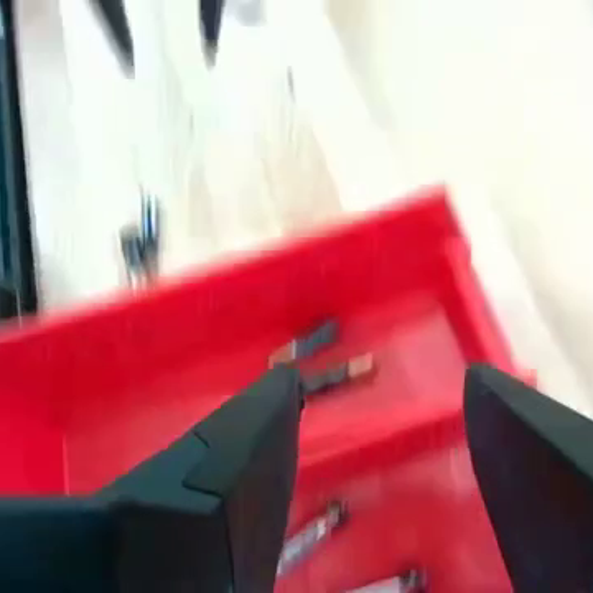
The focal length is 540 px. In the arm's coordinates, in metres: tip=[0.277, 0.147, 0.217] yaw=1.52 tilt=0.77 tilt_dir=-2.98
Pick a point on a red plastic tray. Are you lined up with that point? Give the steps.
Red plastic tray: pixel (78, 389)
Spot straight below the gripper: (430, 467)
Gap right in the image ≈ -0.212 m
Gap up in the image ≈ 0.045 m
Image right, in the arm's axes = (cos(yaw), sin(yaw)) = (cos(1.52), sin(1.52)) = (0.051, 0.999)
Image up, in the arm's axes = (-sin(yaw), cos(yaw)) = (-0.999, 0.051)
Move = gap right × image right + gap up × image up = -0.212 × (0.051, 0.999) + 0.045 × (-0.999, 0.051) = (-0.056, -0.209) m
New position = tip + move = (0.277, 0.147) + (-0.056, -0.209) = (0.221, -0.062) m
Distance to move = √((-0.056)² + (-0.209)²) = 0.216 m
Lined up (within 0.02 m)? 0.216 ≥ 0.02, so no
